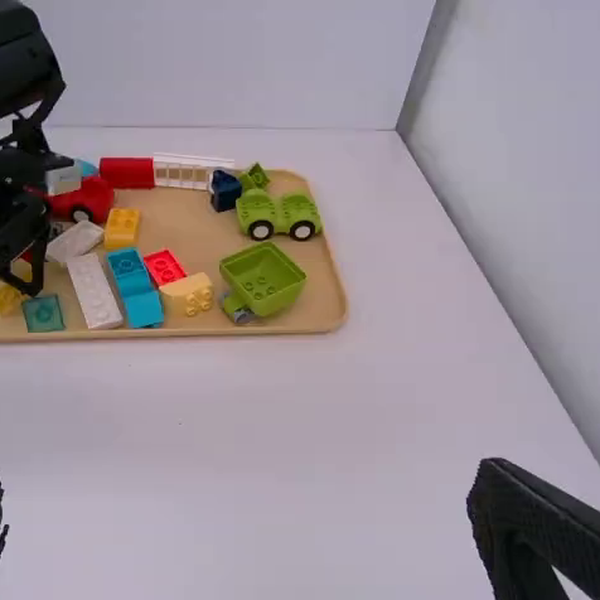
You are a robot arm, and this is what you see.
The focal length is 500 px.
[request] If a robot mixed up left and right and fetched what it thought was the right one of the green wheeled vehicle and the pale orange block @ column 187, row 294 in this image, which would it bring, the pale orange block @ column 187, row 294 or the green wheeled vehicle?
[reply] the pale orange block
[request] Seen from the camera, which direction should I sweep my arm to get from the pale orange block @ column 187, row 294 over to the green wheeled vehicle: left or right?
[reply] right
